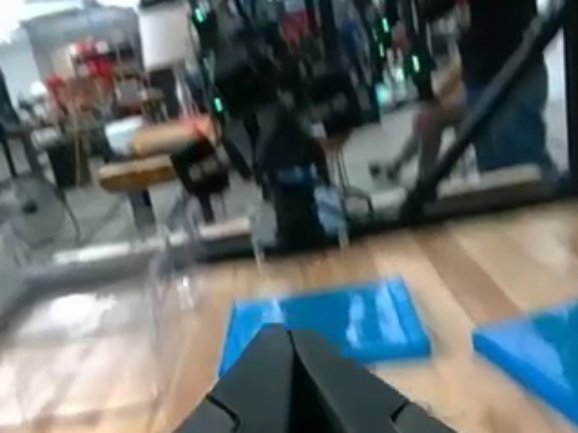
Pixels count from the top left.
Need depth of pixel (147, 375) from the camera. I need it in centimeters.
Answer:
About 52.4 cm
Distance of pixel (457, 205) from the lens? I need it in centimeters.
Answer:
About 78.4 cm
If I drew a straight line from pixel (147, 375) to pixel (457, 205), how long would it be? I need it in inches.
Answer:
About 18.2 in
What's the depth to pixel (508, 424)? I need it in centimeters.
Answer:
About 38.4 cm
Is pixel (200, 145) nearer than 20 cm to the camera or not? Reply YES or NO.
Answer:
NO
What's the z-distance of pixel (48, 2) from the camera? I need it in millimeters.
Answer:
About 4950 mm
